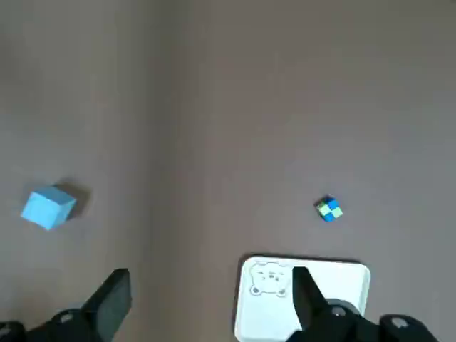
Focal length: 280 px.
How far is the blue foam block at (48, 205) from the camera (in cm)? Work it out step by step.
Real span ≈ 7.9 cm
Endpoints: (40, 224), (57, 189)
Apparent span = √((57 − 40)² + (224 − 189)²) = 39 px
Distance = focal length × real span ÷ apparent span = 280 × 7.9 ÷ 39 = 56.7 cm
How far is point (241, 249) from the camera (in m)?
0.635
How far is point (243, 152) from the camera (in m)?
0.609
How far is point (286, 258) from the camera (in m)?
0.642
